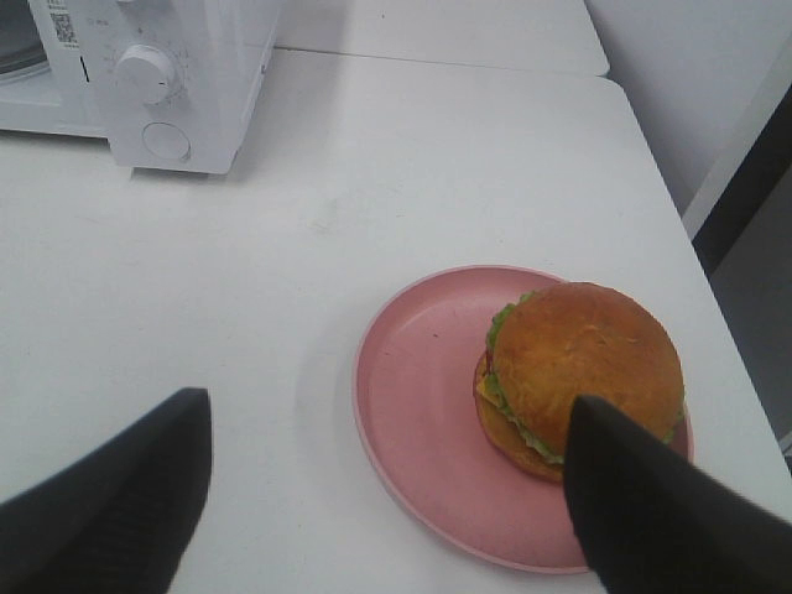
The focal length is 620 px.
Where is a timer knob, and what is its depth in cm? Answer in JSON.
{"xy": [146, 74], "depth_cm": 43.1}
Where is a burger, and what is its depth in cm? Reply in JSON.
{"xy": [573, 339], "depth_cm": 31.8}
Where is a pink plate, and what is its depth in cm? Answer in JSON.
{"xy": [430, 452], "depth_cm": 36.7}
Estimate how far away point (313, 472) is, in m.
0.360
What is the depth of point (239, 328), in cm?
42.8
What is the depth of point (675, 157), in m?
0.670
